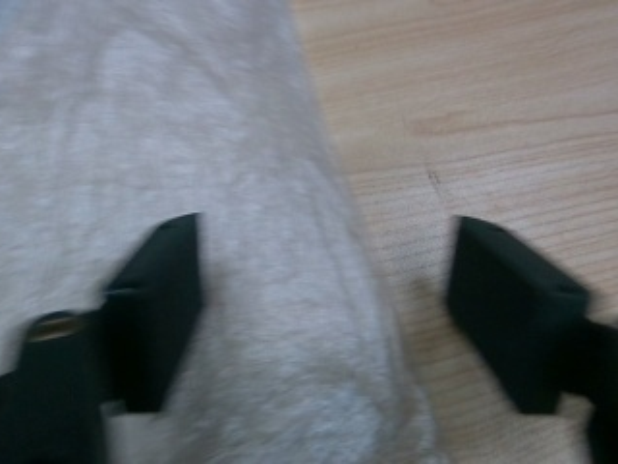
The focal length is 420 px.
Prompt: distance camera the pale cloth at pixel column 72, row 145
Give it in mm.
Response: Approx. 124 millimetres.

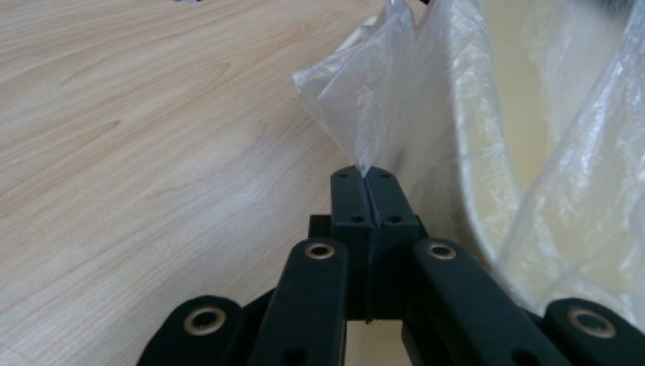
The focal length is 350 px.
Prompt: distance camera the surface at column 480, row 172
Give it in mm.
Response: Approx. 97 millimetres.

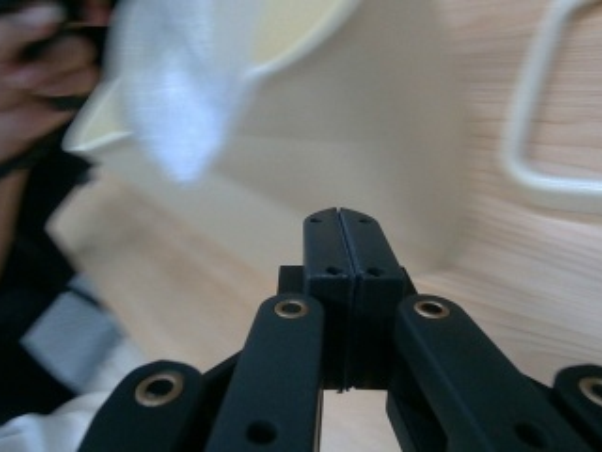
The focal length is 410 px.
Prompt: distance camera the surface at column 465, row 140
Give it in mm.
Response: Approx. 253 millimetres.

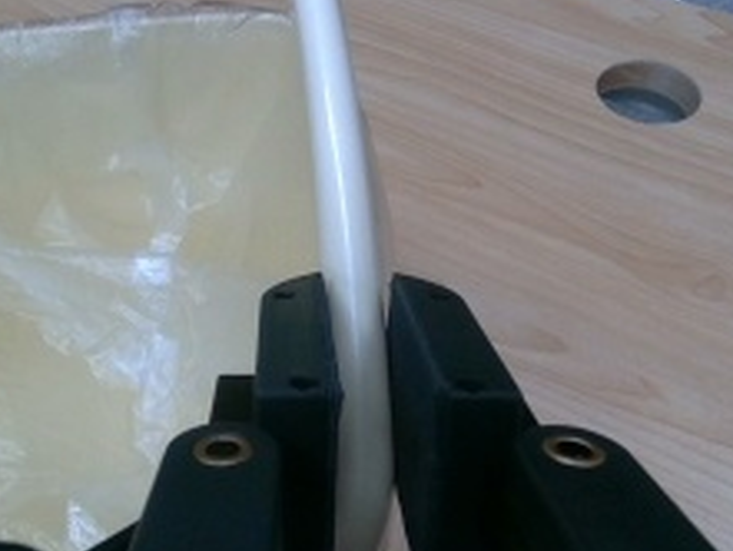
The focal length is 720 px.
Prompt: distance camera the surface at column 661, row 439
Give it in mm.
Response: Approx. 269 millimetres.

